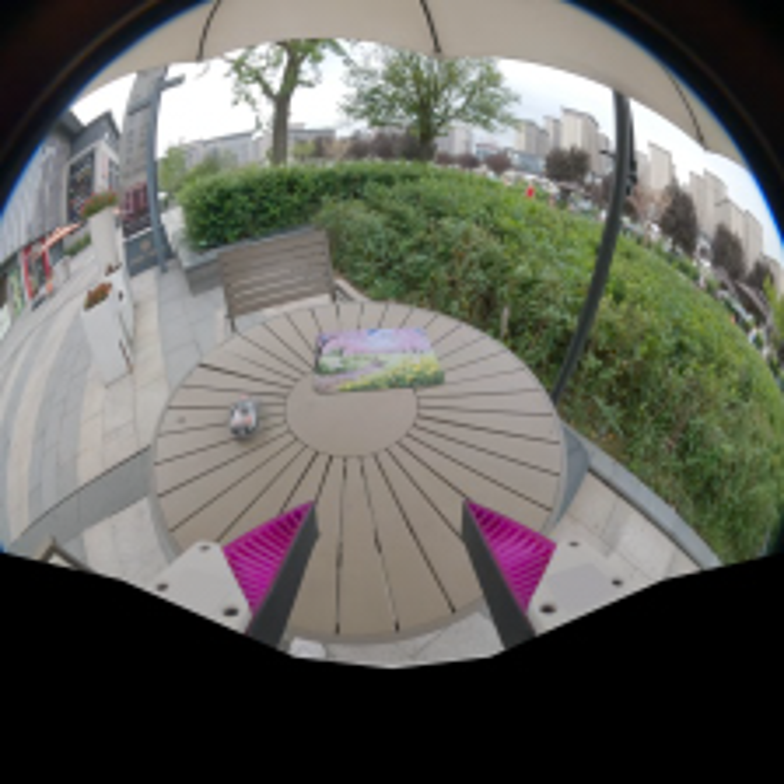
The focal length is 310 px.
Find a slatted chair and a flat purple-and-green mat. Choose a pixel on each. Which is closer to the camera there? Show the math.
Slatted chair: at (281, 271), depth ≈ 117.2 cm
Flat purple-and-green mat: at (379, 355), depth ≈ 68.0 cm
Comparison: 68.0 < 117.2
Closer to the camera: flat purple-and-green mat
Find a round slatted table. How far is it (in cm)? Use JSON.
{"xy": [421, 474], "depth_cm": 46.6}
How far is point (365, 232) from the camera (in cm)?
243.5
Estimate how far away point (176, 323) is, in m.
2.282
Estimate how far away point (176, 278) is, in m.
3.114
